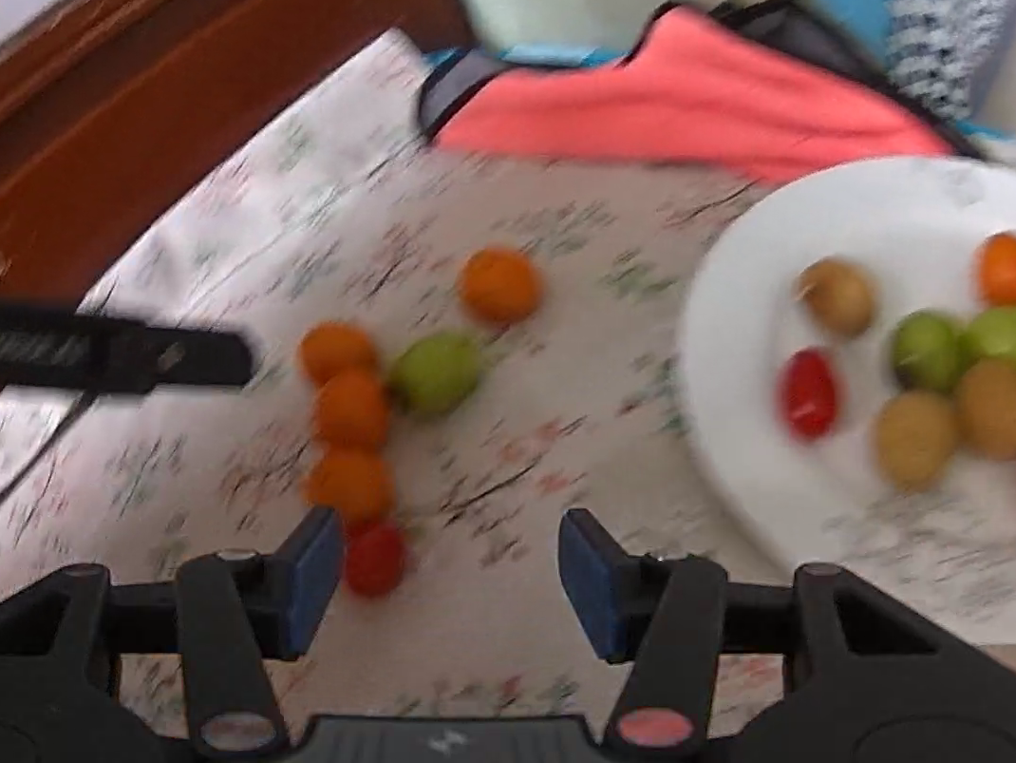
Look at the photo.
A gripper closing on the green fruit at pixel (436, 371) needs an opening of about 4 cm.
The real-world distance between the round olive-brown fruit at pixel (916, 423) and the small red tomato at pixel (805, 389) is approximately 4 cm.
